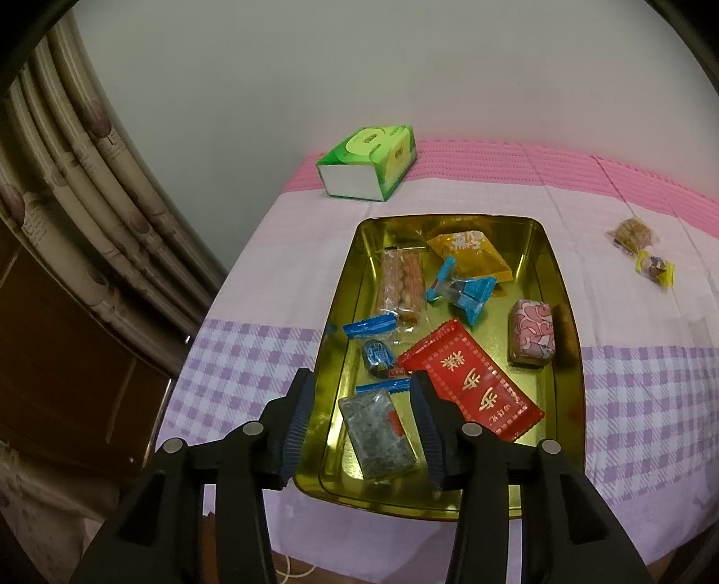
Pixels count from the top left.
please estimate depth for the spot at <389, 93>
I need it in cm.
Approximately 37.1 cm

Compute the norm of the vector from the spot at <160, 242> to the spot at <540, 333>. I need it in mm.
Approximately 923 mm

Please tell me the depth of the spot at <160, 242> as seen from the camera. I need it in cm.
Approximately 67.3 cm

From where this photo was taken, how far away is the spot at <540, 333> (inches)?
Approximately 6.8 in

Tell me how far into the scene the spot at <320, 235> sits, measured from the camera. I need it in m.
Approximately 0.336 m

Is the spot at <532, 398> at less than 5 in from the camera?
No

